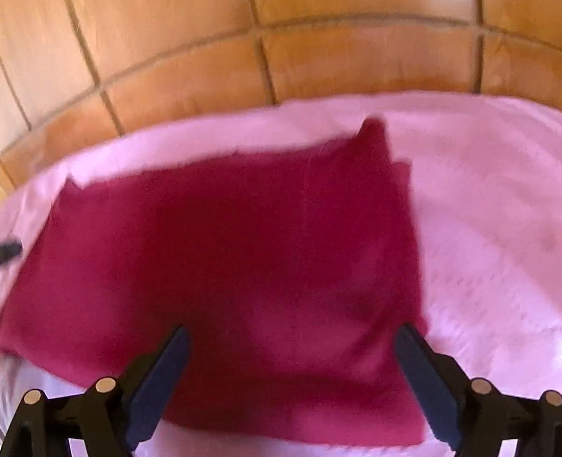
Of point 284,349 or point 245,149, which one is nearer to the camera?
point 284,349

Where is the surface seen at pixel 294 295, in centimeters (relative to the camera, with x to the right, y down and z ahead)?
(0.8, 4.1, 17.6)

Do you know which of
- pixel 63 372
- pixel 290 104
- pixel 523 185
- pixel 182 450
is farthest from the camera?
pixel 290 104

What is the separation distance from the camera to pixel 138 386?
0.234 feet

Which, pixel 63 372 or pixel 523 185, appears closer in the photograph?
pixel 63 372

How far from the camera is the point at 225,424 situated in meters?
0.139

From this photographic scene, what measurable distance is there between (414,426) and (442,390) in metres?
0.077

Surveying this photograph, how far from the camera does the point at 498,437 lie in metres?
0.041

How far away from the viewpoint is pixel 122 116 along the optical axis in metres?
0.580

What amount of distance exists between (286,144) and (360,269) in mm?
227

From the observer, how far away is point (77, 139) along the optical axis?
0.633m

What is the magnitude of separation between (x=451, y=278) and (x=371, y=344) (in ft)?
0.261

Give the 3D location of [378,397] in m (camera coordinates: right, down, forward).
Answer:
(0.053, 0.091, 0.131)

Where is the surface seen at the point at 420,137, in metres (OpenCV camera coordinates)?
(0.164, -0.111, 0.306)

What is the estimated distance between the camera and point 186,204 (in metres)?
0.249

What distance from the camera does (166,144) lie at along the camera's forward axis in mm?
444

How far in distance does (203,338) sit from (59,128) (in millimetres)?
806

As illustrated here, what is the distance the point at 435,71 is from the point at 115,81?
65.1cm

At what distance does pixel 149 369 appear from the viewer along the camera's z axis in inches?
3.14

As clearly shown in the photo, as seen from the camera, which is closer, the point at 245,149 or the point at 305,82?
the point at 245,149

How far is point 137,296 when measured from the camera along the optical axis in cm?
20.3

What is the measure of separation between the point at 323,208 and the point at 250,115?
298 mm

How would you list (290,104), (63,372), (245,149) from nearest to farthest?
(63,372), (245,149), (290,104)
